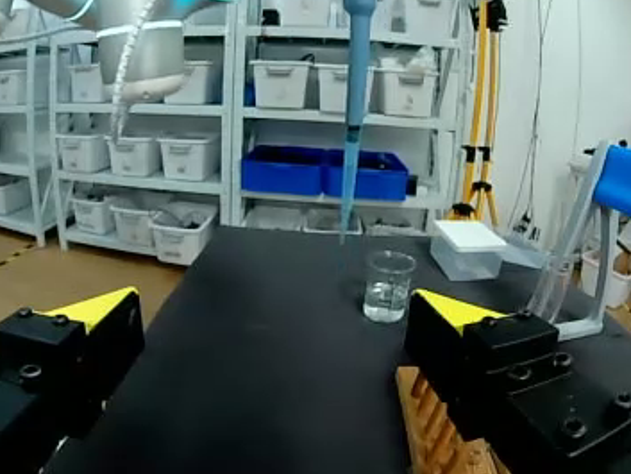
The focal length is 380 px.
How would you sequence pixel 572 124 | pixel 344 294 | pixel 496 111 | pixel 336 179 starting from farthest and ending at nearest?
1. pixel 572 124
2. pixel 496 111
3. pixel 336 179
4. pixel 344 294

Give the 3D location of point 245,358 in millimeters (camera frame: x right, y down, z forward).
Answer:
(-77, 144, 419)

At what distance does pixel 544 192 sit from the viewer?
2476 millimetres

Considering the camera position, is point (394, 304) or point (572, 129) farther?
point (572, 129)

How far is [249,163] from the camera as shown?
1.827 metres

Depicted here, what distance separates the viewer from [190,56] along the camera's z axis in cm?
207.6

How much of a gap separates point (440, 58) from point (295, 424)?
2204 mm

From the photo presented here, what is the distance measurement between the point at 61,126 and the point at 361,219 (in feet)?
7.353

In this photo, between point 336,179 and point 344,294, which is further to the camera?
point 336,179

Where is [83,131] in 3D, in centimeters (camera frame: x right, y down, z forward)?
(-168.7, -70.7, 228.5)

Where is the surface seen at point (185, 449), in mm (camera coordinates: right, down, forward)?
(-106, 195, 282)

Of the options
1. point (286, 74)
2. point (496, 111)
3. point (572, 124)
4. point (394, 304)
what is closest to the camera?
point (394, 304)

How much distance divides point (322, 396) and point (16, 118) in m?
3.236

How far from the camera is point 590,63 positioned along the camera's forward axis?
2.122m

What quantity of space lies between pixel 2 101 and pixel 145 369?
100.06 inches

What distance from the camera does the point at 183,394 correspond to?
13.71 inches

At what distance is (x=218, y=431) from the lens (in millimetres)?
311

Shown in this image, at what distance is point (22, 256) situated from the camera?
1.904m

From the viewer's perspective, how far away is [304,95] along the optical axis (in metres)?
1.737

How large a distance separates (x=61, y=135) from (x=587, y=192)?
7.960 ft

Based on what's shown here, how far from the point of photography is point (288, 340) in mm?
461

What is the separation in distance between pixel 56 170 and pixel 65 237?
454 millimetres
